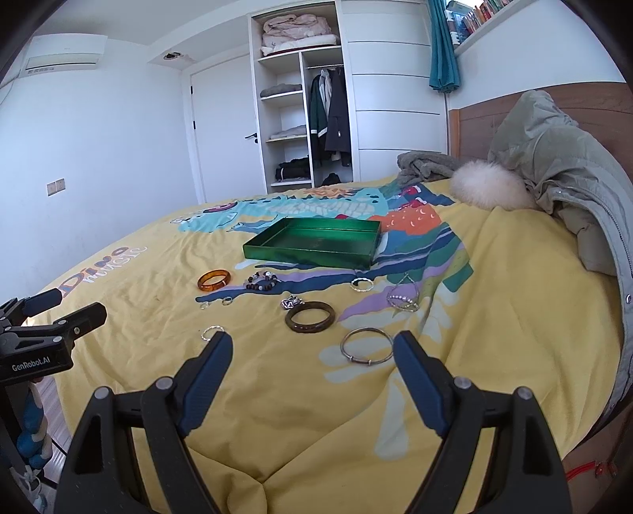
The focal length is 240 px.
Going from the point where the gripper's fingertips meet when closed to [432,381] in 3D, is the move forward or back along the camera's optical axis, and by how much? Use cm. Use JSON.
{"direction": "back", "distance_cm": 5.8}

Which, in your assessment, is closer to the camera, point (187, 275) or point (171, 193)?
point (187, 275)

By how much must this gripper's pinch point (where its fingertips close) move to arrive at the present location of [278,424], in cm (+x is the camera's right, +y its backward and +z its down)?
(-3.8, -8.3, 12.8)

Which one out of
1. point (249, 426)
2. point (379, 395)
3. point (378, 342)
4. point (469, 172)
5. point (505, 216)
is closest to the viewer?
point (249, 426)

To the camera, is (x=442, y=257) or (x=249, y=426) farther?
(x=442, y=257)

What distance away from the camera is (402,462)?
0.15 meters

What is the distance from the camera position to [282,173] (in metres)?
1.96

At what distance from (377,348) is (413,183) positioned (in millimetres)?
857

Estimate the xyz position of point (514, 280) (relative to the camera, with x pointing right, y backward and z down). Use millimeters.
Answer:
(250, -225, 18)

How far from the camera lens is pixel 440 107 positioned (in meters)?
1.31

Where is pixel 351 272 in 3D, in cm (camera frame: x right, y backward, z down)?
(7.5, -47.9, 1.2)

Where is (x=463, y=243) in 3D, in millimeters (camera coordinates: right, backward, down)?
(272, -378, -41)

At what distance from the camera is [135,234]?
1.00m

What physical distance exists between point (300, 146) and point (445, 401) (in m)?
2.39

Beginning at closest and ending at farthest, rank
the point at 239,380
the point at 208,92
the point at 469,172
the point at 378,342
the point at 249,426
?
the point at 249,426, the point at 239,380, the point at 378,342, the point at 469,172, the point at 208,92

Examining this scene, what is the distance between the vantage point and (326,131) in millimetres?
1667

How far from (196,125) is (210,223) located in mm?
2186

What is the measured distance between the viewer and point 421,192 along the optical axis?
0.80 meters

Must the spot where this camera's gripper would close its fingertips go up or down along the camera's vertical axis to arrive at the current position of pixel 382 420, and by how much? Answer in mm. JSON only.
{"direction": "down", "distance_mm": 112}

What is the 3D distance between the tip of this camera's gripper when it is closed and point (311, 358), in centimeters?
18.1

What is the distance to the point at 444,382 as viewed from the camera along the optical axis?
6.9 centimetres

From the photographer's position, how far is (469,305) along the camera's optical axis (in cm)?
26.1

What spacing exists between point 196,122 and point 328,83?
165.1 cm

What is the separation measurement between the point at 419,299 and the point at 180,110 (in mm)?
3090

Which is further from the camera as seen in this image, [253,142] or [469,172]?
[253,142]

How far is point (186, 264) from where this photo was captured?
585 mm

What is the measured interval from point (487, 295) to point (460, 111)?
55.55 inches
